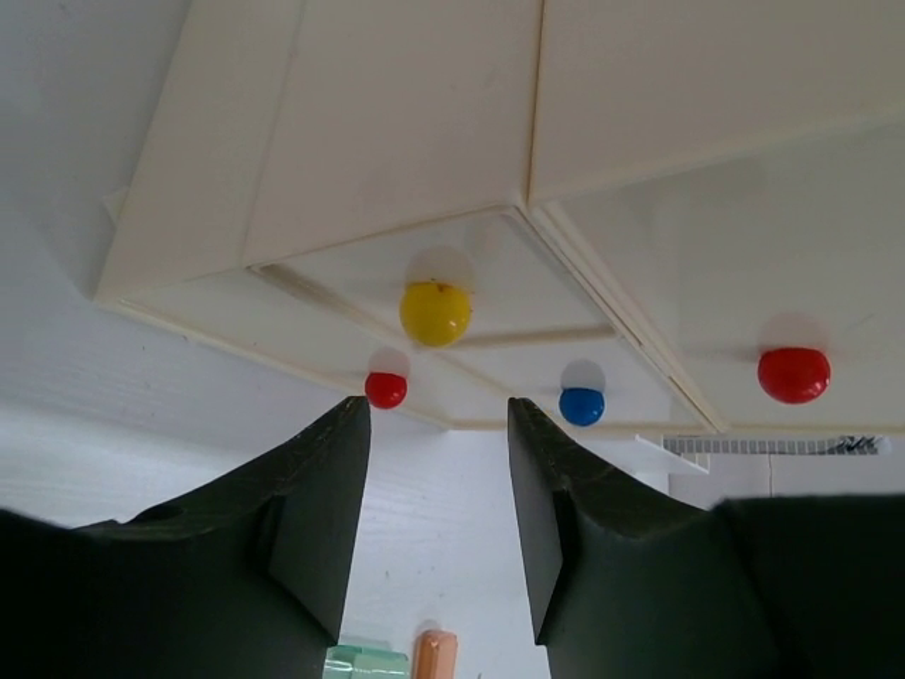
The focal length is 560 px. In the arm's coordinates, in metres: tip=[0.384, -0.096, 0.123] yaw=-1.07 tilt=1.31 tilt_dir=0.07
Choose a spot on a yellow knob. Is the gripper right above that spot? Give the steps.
Yellow knob: at (436, 313)
Going straight down, the gripper lands at: (187, 422)
Offset right in the picture ≈ -0.008 m (as if seen from straight overhead; perspective puts the point's pixel right of the landing spot)
Offset up in the picture ≈ 0.024 m
Picture right, in the arm's axes = (cos(yaw), sin(yaw)) = (cos(-1.07), sin(-1.07)) = (0.480, -0.877)
Picture up, in the arm's axes = (-sin(yaw), cos(yaw)) = (0.877, 0.480)
Move = offset right · picture right + offset up · picture up = -0.008 · (0.480, -0.877) + 0.024 · (0.877, 0.480) = (0.017, 0.019) m
New position = tip + move = (0.384, -0.096) + (0.017, 0.019) = (0.401, -0.077) m
Length of the move = √(0.017² + 0.019²) = 0.025 m
Lined up (within 0.02 m)? 0.025 ≥ 0.02, so no
